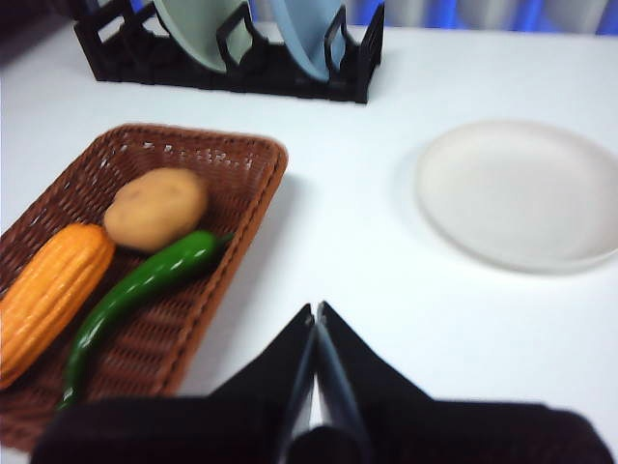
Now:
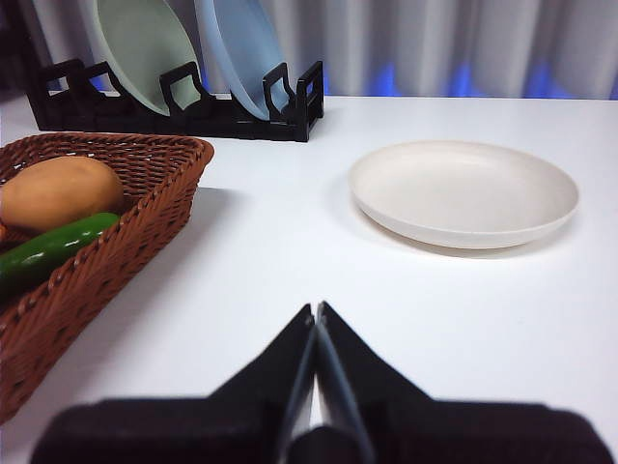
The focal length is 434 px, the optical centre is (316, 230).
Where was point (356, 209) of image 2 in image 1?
[419, 205]
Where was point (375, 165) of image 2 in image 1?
[439, 151]
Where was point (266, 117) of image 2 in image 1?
[326, 78]
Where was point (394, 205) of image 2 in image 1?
[458, 201]
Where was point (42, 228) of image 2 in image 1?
[147, 250]
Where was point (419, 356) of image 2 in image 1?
[480, 381]
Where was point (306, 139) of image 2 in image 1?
[365, 100]
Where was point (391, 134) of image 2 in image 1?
[454, 92]
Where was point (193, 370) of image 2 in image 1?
hidden
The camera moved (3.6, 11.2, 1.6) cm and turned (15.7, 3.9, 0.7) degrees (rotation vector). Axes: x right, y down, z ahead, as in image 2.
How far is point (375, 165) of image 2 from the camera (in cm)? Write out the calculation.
In image 1: (439, 151)
Lens distortion: small
With the camera's turn undone = (439, 151) rotated by (-15.7, -3.9, -0.7) degrees = (406, 270)
Shift in y = 270 - 165 = 105 px
Pixels from centre = 270 - 230 = 40 px
Depth = (focal length × move down - pixels from centre × move ahead) / shift = (434 × 11.2 - 40 × 1.6) / 105 = (4860.8 - 64) / 105 = 4796.8 / 105 = 45.7 cm
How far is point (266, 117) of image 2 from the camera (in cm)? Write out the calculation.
In image 1: (326, 78)
Lens distortion: small
With the camera's turn undone = (326, 78) rotated by (-15.7, -3.9, -0.7) degrees = (295, 203)
Shift in y = 203 - 117 = 86 px
Pixels from centre = 203 - 230 = -27 px
Depth = (focal length × move down - pixels from centre × move ahead) / shift = (434 × 11.2 - (-27) × 1.6) / 86 = (4860.8 - (-43.2)) / 86 = 4904 / 86 = 57.0 cm
